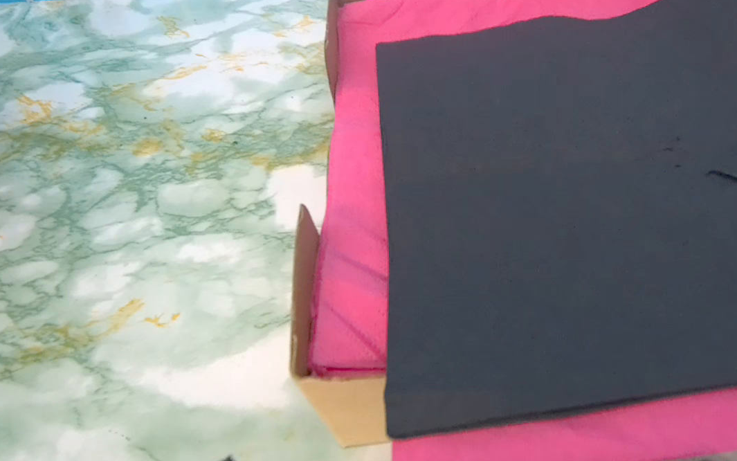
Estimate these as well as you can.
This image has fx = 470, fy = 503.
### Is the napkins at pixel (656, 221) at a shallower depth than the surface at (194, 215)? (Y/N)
Y

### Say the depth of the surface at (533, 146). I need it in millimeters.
Around 167 mm

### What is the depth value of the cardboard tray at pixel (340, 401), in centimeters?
Around 13.4 cm

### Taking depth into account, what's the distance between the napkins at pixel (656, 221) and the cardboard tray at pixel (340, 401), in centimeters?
Around 10.7 cm

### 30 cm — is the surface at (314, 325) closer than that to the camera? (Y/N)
Y

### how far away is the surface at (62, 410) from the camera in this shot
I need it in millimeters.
Around 197 mm

